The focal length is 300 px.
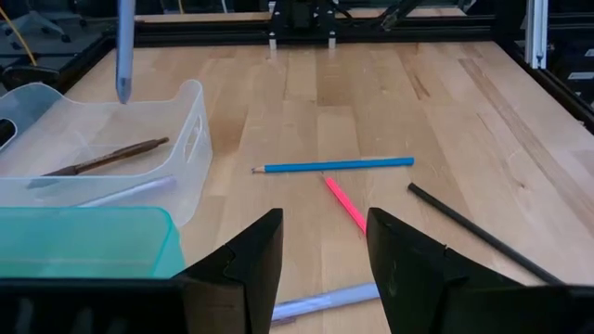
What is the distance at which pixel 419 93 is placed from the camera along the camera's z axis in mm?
423

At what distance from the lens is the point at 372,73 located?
0.46 m

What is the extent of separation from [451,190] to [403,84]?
205 mm

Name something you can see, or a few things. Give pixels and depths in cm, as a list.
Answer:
- dark brown stick (106,159): 33.0 cm

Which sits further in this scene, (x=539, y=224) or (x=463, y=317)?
(x=539, y=224)

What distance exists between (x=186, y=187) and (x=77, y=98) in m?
0.31

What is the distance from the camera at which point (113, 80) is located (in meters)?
0.47

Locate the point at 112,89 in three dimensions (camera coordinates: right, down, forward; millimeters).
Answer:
(-282, -122, 450)

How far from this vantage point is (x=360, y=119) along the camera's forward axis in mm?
383

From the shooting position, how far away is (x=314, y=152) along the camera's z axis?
34.1 cm

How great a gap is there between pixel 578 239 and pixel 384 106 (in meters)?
0.24

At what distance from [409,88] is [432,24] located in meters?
0.21

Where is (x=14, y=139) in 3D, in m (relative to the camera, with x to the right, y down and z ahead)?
(-0.287, -0.031, 0.299)

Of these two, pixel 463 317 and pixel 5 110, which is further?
pixel 5 110

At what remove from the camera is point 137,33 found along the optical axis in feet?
1.84

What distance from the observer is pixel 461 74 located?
0.46 m

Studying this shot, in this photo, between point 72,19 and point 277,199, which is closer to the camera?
point 277,199

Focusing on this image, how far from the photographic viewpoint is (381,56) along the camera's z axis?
507 mm
